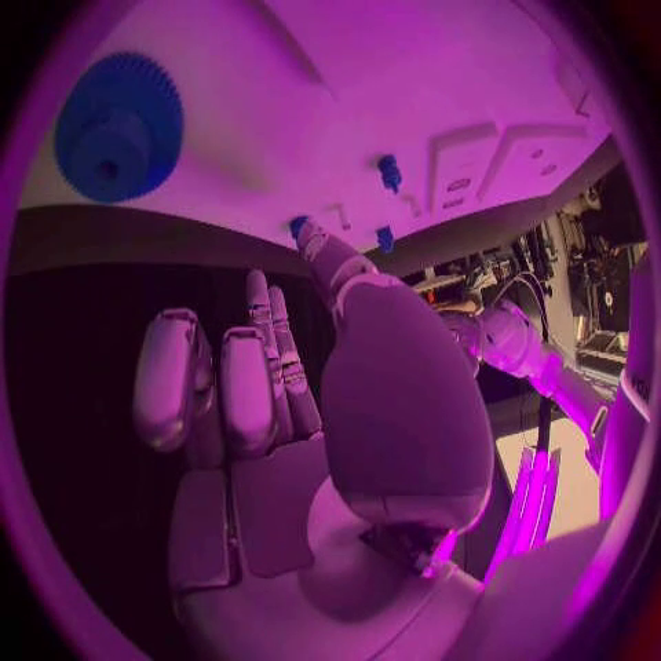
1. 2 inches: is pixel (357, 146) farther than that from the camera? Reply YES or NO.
YES
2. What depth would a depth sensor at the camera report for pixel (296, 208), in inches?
5.8 inches
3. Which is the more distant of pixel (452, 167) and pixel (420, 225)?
pixel (420, 225)
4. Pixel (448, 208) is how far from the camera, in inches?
6.8 inches
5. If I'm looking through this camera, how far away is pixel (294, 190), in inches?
4.9 inches
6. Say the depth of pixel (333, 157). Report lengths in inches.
4.0 inches
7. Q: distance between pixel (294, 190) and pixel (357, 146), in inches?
2.1 inches
